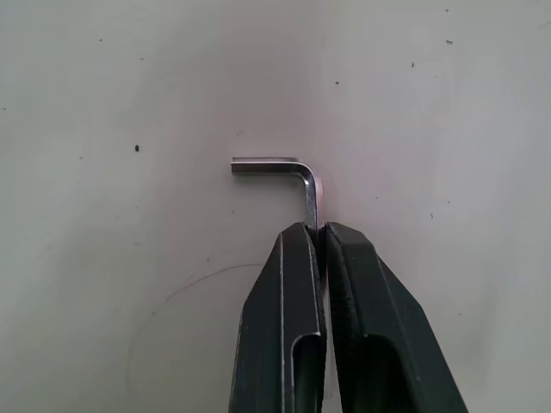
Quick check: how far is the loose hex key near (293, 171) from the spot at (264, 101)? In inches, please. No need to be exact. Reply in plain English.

My estimate is 1in.

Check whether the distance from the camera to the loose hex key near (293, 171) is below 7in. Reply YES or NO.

YES

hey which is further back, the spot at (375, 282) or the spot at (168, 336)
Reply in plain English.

It would be the spot at (168, 336).

